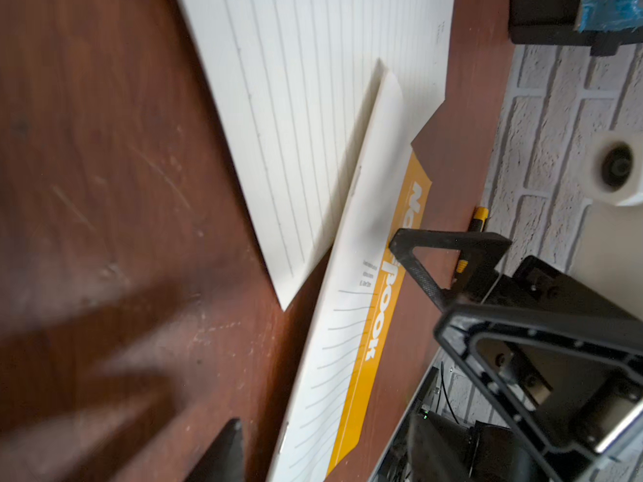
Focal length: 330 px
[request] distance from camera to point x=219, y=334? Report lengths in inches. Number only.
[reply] 4.1
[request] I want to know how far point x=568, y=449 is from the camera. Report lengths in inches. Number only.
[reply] 4.7
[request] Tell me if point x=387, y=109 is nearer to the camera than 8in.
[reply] Yep
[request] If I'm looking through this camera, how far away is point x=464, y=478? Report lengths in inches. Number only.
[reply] 2.6
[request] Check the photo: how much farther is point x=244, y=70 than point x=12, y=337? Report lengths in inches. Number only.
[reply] 0.9
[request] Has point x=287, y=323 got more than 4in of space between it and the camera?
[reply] Yep
